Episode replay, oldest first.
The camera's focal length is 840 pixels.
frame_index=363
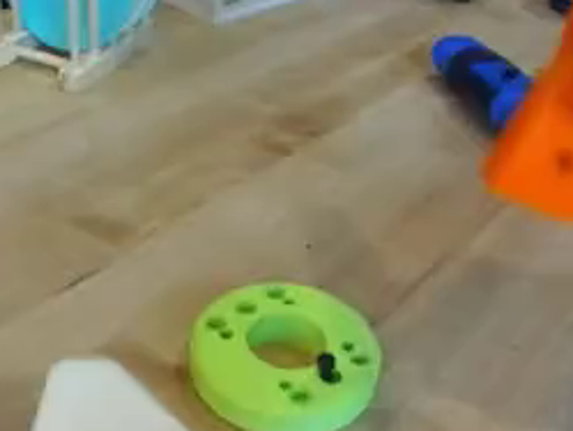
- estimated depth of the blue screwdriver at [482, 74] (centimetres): 63.1
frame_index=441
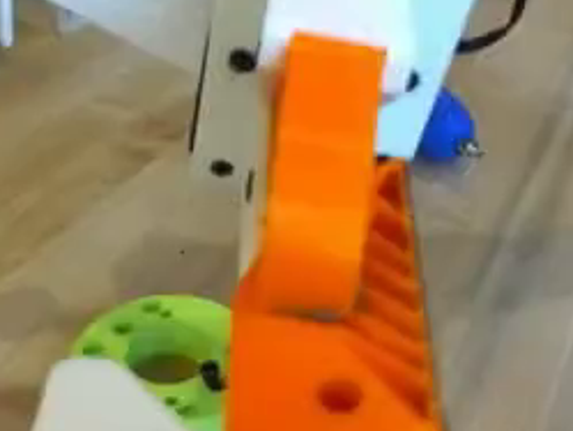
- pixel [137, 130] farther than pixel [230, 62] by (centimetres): 35.3
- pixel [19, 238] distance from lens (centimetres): 47.3
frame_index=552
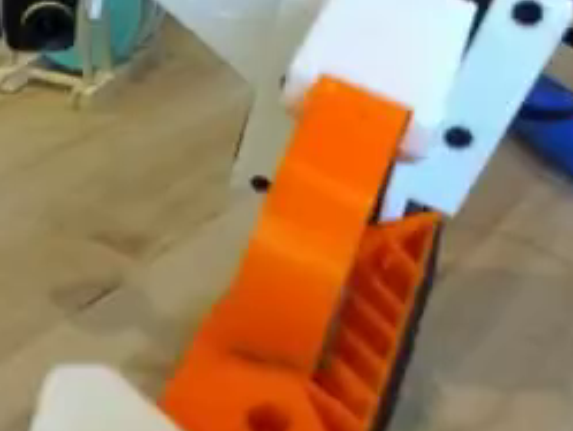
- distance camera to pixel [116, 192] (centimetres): 52.6
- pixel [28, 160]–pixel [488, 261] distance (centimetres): 30.2
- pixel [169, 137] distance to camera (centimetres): 58.9
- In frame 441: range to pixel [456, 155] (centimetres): 56.5
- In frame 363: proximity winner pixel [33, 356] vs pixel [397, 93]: pixel [33, 356]
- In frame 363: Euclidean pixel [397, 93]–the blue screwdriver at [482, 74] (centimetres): 6.9
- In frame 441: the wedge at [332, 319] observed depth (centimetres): 15.3
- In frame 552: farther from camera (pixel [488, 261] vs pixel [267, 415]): pixel [488, 261]
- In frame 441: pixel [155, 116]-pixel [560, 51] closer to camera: pixel [155, 116]
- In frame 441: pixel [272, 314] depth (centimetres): 15.2
